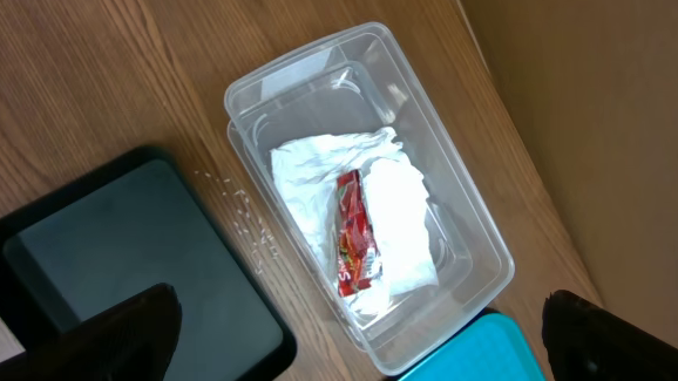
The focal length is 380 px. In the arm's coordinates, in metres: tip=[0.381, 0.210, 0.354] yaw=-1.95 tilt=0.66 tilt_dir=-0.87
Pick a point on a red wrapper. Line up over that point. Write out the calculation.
Red wrapper: at (358, 256)
Spot straight below the gripper: (253, 234)
Offset right in the picture ≈ 0.106 m
Offset up in the picture ≈ -0.021 m
Picture right, in the arm's axes = (cos(yaw), sin(yaw)) = (cos(-1.95), sin(-1.95)) = (-0.370, -0.929)
Picture up, in the arm's axes = (-sin(yaw), cos(yaw)) = (0.929, -0.370)
Move = offset right * picture right + offset up * picture up = 0.106 * (-0.370, -0.929) + (-0.021) * (0.929, -0.370) = (-0.059, -0.091) m
Target = tip + move = (0.381, 0.210) + (-0.059, -0.091) = (0.322, 0.119) m
Distance to move = sqrt((-0.059)^2 + (-0.091)^2) = 0.108 m
Lined up before moving (within 0.02 m)? 0.108 >= 0.02, so no
